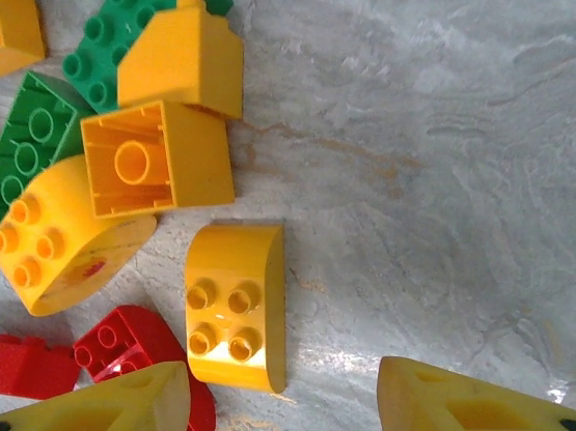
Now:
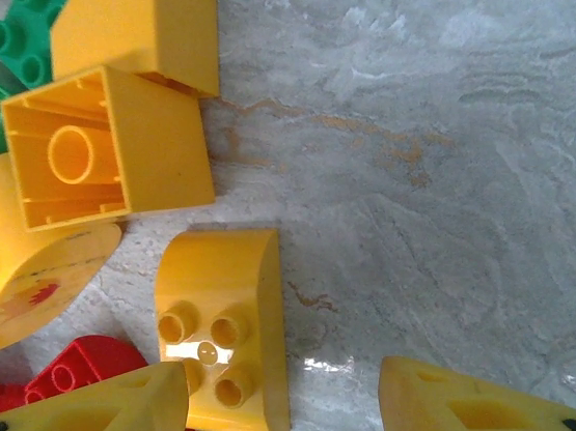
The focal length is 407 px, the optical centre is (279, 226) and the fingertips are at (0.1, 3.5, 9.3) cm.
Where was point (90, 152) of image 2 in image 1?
[147, 161]
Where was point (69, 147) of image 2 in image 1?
[131, 157]
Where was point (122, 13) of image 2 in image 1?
[175, 59]
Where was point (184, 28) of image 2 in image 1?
[218, 68]
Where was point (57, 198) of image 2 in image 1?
[120, 194]
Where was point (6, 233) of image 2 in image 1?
[75, 219]
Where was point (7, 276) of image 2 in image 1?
[74, 252]
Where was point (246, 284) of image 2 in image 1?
[256, 268]
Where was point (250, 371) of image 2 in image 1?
[257, 335]
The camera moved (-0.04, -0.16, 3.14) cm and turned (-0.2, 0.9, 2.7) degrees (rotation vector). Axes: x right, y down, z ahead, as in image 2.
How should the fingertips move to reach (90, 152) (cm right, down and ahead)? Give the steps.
In image 1: (147, 161)
Lens distortion: small
Without the rotation = (147, 161) rotated by (0.2, -0.9, -2.7) degrees = (137, 166)
Disparity in x = 137 - 90 = 47 px
Pixels from centre = 137 - 279 = -142 px
Depth = (focal length * move right - pixels from centre * move ahead) / disparity = (407 * (-0.04) - (-142) * 3.14) / 47 = (-16.28 - (-445.88)) / 47 = 429.6 / 47 = 9.1 cm
Right of the camera = (x - centre x) * depth / focal length = (90 - 279) * 9.1 / 407 = -4.2 cm
Down from the camera = (y - centre y) * depth / focal length = (152 - 226) * 9.1 / 407 = -1.7 cm
From the fingertips = (right, down, depth) - fingertips = (-4.2, -1.7, 9.1) - (0.1, 3.5, 9.3) = (-4.3, -5.2, -0.2) cm
If I closed now, would that point be between the fingertips? no
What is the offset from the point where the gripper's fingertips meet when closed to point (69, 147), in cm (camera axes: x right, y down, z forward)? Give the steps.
In image 1: (131, 157)
Lens distortion: small
Without the rotation = (131, 157) rotated by (0.2, -0.9, -2.7) degrees = (120, 162)
Disparity in x = 120 - 69 = 51 px
Pixels from centre = 120 - 279 = -159 px
Depth = (focal length * move right - pixels from centre * move ahead) / disparity = (407 * (-0.04) - (-159) * 3.14) / 51 = (-16.28 - (-499.26)) / 51 = 482.98 / 51 = 9.5 cm
Right of the camera = (x - centre x) * depth / focal length = (69 - 279) * 9.5 / 407 = -4.9 cm
Down from the camera = (y - centre y) * depth / focal length = (147 - 226) * 9.5 / 407 = -1.8 cm
From the fingertips = (right, down, depth) - fingertips = (-4.9, -1.8, 9.5) - (0.1, 3.5, 9.3) = (-5.0, -5.3, 0.2) cm
If I closed now, would that point be between the fingertips? no
